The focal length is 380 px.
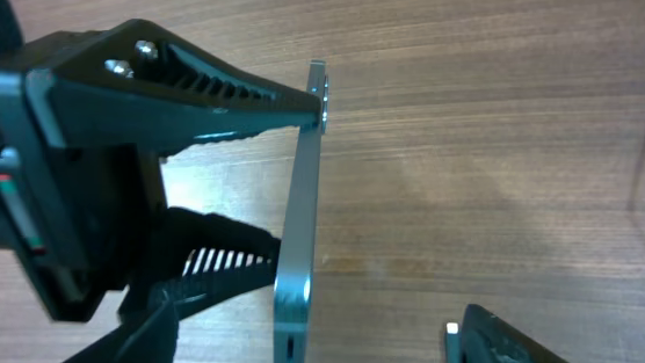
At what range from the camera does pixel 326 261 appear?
0.331 m

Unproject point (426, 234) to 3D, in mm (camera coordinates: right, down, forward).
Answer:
(88, 45, 321)

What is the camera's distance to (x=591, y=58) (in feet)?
1.108

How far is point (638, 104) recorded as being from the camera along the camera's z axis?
318mm

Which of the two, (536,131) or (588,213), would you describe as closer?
(588,213)

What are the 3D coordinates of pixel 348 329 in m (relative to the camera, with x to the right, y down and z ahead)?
(0.022, 0.123, 0.311)

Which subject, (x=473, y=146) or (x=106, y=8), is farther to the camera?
(x=106, y=8)

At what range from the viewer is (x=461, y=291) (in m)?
0.303

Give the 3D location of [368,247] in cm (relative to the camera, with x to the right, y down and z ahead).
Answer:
(4.0, 5.7, 32.8)

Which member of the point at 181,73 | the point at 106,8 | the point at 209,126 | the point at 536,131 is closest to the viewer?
the point at 209,126

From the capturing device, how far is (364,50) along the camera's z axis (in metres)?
0.388

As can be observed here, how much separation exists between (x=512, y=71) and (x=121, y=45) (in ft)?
1.106

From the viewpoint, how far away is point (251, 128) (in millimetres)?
122

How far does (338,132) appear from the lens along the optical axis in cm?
36.7

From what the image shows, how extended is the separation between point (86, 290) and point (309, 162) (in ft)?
0.342

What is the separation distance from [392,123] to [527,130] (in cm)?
11.7

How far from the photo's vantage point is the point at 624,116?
0.317 m

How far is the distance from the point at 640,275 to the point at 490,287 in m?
0.108

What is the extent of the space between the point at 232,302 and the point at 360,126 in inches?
7.93

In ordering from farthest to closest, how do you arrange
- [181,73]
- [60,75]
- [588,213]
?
[588,213] → [181,73] → [60,75]

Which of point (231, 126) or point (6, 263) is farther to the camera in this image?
point (6, 263)

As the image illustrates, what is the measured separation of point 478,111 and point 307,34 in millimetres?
196

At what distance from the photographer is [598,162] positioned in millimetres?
311
